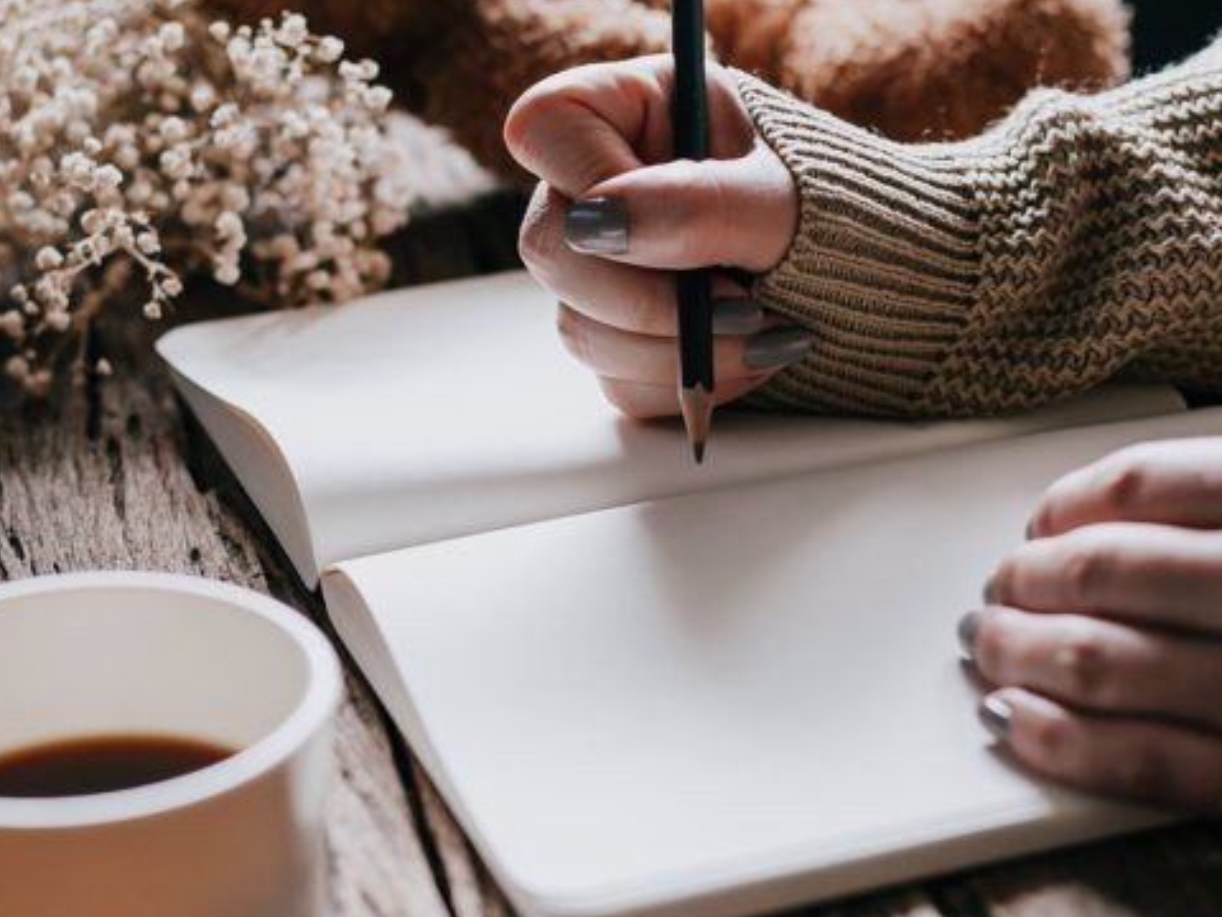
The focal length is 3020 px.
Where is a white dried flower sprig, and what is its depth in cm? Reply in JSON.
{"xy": [11, 126], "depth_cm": 78.5}
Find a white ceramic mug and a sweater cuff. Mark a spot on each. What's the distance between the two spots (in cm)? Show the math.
White ceramic mug: at (67, 880), depth ≈ 52.2 cm
Sweater cuff: at (869, 258), depth ≈ 71.4 cm
Gap across the image ≈ 20.5 cm
Depth gap = 71.4 - 52.2 = 19.2 cm
Total distance = sqrt(gap across the image^2 + depth gap^2) = sqrt(20.5^2 + 19.2^2) = 28.1 cm
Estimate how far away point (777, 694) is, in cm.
62.0
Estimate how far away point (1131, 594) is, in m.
0.595
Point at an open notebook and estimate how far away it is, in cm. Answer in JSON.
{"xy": [650, 602], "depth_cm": 64.8}
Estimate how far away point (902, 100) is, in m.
0.849
